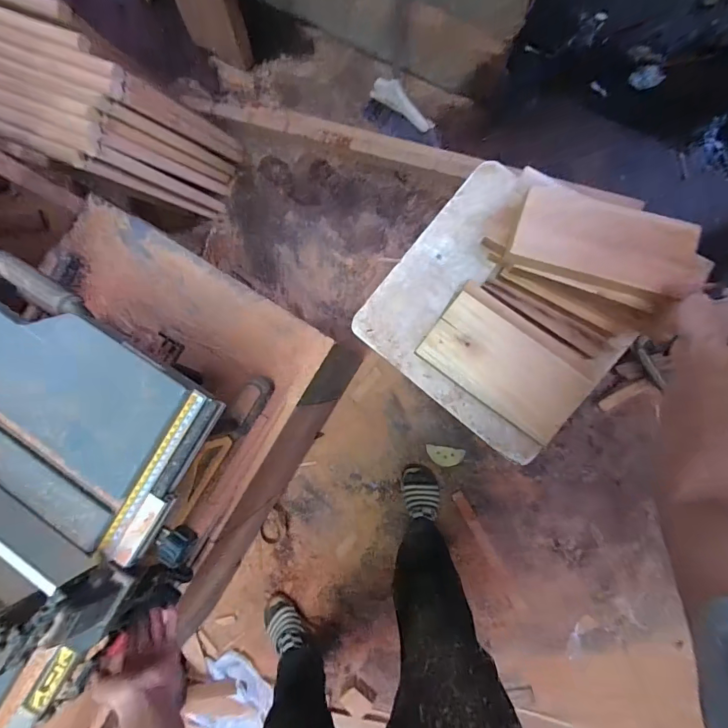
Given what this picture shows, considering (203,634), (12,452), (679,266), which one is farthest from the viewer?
(203,634)

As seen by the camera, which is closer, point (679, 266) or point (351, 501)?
point (679, 266)

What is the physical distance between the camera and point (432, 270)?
0.885 meters

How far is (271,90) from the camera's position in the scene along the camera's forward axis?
1475 millimetres

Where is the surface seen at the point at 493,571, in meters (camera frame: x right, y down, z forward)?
(0.421, 0.675, 1.268)

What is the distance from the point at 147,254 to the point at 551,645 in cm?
162.4

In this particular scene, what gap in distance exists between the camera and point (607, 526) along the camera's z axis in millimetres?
1210

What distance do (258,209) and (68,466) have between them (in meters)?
1.178

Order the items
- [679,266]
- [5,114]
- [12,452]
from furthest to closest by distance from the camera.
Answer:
1. [5,114]
2. [679,266]
3. [12,452]

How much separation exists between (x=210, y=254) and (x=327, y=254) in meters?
0.428

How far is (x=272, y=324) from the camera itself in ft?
2.546

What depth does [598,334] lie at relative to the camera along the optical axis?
0.801 meters

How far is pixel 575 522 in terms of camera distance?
4.076 ft

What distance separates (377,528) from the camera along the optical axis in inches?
51.09

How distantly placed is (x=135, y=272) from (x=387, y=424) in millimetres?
857

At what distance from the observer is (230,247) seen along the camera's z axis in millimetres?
1401

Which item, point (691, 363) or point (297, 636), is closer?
point (691, 363)

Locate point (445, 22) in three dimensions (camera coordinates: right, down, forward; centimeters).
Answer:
(23.9, -100.8, 113.8)

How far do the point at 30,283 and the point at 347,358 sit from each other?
2.969ft

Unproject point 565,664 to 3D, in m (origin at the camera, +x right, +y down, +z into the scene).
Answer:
(0.645, 0.964, 1.253)

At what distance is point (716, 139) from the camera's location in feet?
4.986

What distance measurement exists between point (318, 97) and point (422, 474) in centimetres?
144.0
